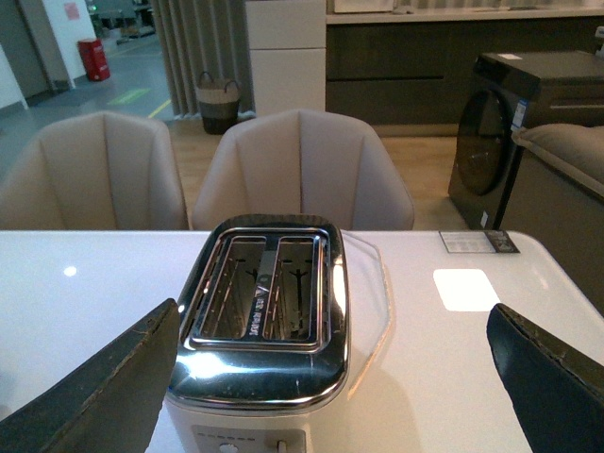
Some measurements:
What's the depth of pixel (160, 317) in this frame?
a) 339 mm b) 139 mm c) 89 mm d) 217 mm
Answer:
c
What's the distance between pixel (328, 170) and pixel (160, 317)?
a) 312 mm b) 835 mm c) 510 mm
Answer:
b
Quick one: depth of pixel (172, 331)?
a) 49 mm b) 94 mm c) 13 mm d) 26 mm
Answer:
b
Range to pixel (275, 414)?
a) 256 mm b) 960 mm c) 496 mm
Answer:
a
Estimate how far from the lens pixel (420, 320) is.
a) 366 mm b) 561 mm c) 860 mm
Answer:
b
